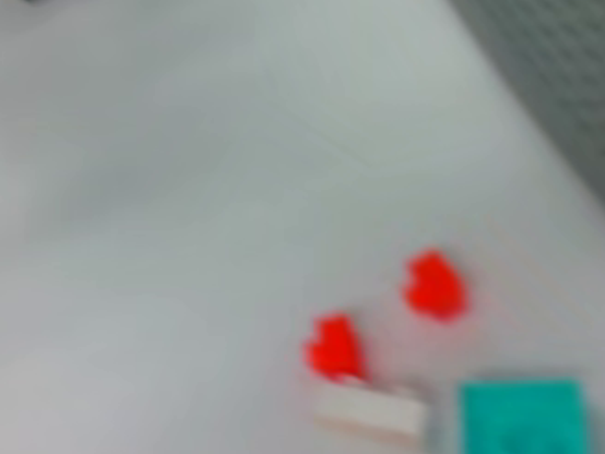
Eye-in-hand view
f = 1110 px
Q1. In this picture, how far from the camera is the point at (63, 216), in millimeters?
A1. ~391 mm

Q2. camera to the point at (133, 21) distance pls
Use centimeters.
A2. ~43.9 cm

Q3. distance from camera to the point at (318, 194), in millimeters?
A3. ~373 mm

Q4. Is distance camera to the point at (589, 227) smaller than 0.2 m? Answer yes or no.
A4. No

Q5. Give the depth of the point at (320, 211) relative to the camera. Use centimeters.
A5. ~36.9 cm

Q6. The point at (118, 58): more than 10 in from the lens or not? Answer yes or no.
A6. Yes

